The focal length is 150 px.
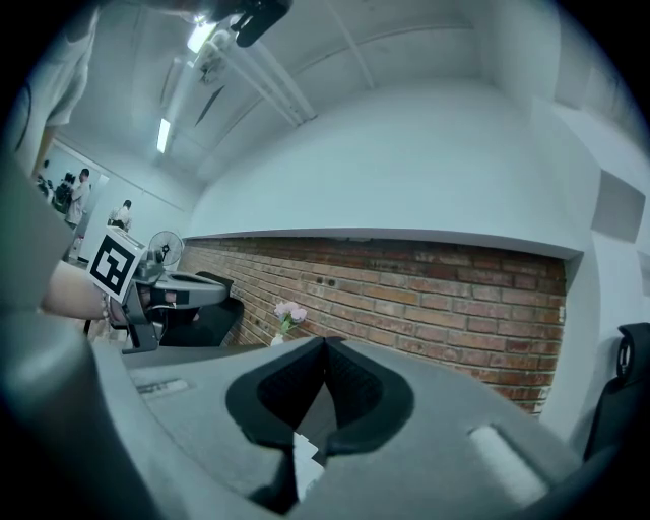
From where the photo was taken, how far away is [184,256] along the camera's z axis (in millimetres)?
2888

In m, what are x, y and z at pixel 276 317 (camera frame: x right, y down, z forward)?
(-0.290, 0.345, 0.853)

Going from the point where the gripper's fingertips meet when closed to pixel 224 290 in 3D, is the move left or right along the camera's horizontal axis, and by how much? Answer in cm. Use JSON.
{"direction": "left", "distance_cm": 15.2}

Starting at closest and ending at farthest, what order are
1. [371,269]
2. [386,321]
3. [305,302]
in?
[386,321], [371,269], [305,302]

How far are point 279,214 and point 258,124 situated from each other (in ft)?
6.651

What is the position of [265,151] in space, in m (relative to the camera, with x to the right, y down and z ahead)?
(-0.749, -1.346, 1.606)

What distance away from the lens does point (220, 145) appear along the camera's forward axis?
2167mm

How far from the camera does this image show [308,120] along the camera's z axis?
4.443 ft

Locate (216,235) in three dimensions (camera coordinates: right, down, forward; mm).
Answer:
(-1258, -281, 1540)

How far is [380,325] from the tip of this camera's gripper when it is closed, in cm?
56.3

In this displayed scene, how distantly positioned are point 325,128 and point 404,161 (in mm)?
909

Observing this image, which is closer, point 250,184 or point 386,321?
point 386,321

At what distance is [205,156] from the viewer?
245.6 cm

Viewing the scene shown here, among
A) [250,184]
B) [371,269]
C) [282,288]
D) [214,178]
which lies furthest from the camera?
[214,178]

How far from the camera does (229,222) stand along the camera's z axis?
136.4 centimetres

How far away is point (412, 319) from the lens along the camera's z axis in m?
0.520

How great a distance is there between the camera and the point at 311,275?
829 mm

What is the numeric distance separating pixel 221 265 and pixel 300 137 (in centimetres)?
154.7

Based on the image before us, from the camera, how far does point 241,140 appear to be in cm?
204.0

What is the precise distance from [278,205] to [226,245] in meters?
1.011

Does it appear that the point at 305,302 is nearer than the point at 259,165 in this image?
Yes

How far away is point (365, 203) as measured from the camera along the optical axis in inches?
24.90

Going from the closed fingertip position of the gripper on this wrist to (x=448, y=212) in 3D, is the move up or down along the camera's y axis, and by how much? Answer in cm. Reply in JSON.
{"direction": "up", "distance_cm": 21.8}

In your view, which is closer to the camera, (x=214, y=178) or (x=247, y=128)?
(x=247, y=128)

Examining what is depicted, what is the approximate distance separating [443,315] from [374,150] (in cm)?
86.0

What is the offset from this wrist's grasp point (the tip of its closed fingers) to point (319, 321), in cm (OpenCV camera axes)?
(-2.3, 25.0, 60.6)

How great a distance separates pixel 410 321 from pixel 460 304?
201 millimetres
